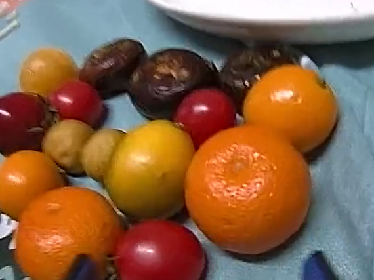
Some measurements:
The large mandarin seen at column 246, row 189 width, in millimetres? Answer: 44 mm
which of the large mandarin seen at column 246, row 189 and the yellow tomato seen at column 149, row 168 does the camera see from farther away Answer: the yellow tomato
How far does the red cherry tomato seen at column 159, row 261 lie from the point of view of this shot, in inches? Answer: 5.2 in
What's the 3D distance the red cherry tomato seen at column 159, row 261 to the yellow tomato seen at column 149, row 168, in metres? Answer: 0.037 m
